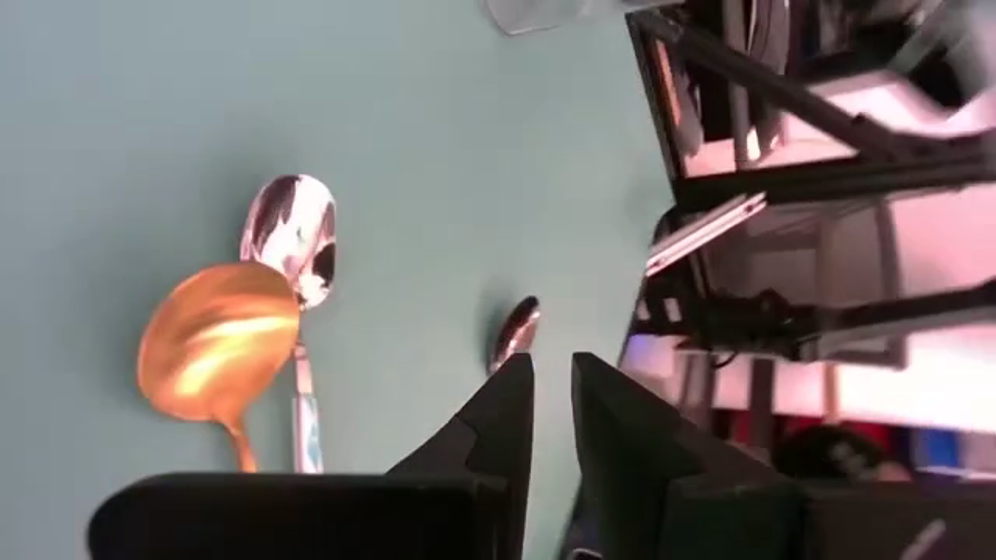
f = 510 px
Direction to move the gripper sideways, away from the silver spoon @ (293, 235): right.
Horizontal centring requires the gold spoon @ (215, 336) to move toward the right.
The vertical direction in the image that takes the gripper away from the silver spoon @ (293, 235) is down.
